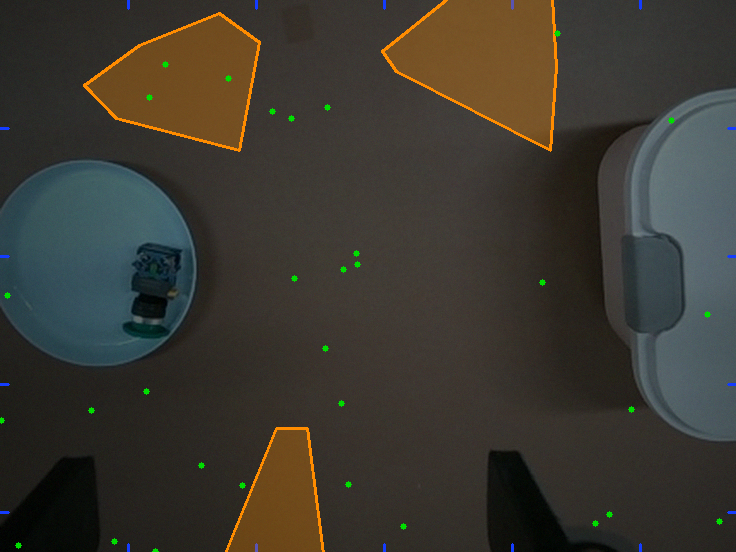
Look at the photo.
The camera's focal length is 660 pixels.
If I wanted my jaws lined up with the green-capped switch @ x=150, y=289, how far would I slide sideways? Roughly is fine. 0.15 m left
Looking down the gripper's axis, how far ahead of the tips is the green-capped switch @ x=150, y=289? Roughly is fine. 0.40 m
